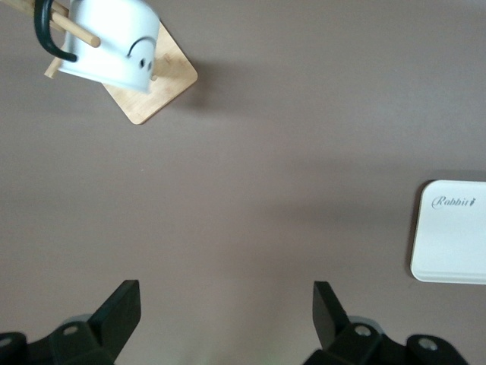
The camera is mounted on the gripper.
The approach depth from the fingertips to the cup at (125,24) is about 5.4 in.
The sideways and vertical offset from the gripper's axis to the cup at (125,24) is 4.2 in left and 8.2 in up.
